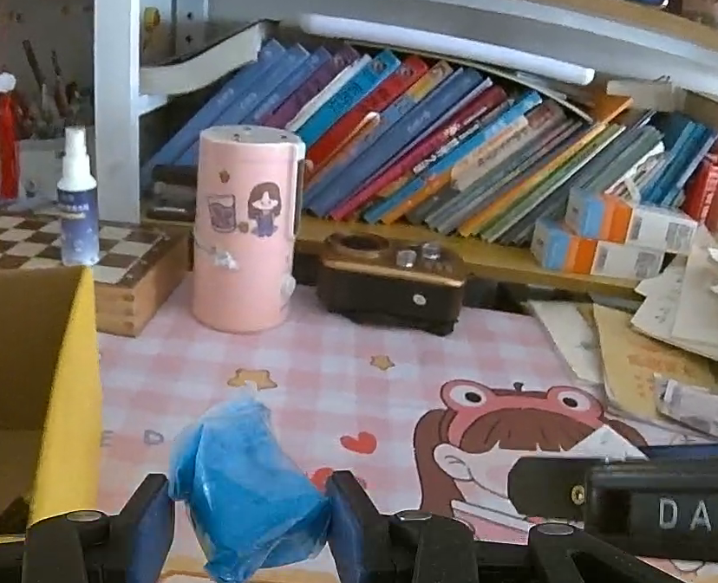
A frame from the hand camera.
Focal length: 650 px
<question>Guess how far the spot at pixel (472, 363) is from the lens. Report lengths in meters. No need to be exact. Leave out the unit.</question>
<answer>0.54</answer>
<question>What depth would a depth sensor at the camera report for the spot at pixel (499, 419) in meters? No need to be exact. Leave out the unit.</question>
<answer>0.46</answer>
<question>Say which is nearer to the lens: the spot at pixel (653, 514) or the spot at pixel (148, 359).</question>
<answer>spot at pixel (653, 514)</answer>
<question>i need the depth for the spot at pixel (709, 178)
Report lengths in meters. No need to be exact. Leave out the unit.</question>
<answer>0.66</answer>
<question>ok so the spot at pixel (475, 113) and the spot at pixel (27, 582), which one is further away from the camera in this shot</question>
<answer>spot at pixel (475, 113)</answer>
